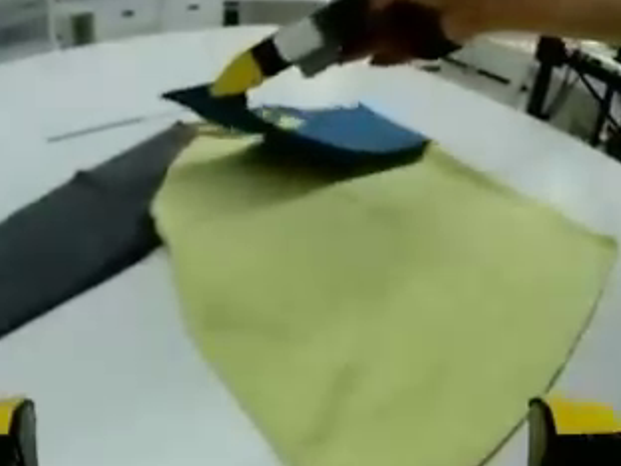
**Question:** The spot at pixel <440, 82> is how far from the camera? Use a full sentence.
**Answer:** The camera sees the spot at pixel <440, 82> at a depth of 77.6 centimetres.

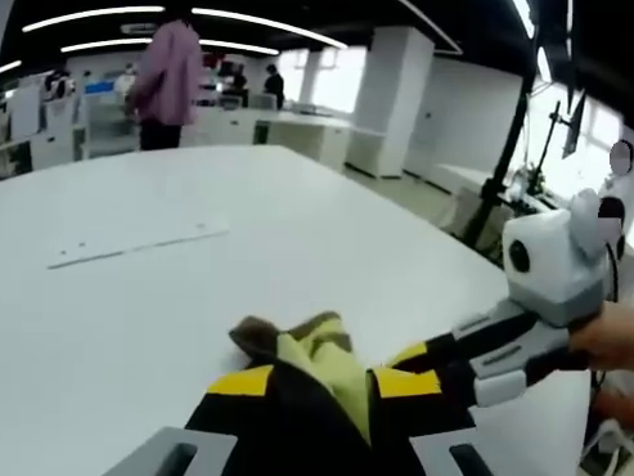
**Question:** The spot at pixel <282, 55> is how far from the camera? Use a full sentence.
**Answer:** The camera sees the spot at pixel <282, 55> at a depth of 567.7 centimetres.

